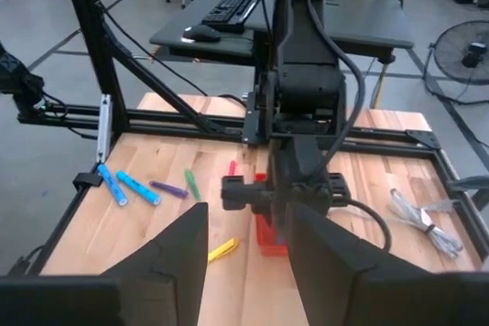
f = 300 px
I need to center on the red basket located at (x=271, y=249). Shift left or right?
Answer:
right
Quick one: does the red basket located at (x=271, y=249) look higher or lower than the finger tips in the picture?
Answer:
lower
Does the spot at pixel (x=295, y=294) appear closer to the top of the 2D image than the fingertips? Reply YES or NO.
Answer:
NO
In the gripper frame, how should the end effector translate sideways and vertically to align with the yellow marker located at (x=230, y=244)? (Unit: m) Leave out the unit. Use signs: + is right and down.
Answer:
(0.006, 0.255)
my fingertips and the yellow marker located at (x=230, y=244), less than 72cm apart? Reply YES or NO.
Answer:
YES
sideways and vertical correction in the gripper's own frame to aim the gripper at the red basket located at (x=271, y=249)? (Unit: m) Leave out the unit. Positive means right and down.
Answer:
(0.073, 0.249)
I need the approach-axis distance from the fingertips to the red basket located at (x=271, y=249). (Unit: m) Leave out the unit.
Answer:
0.312
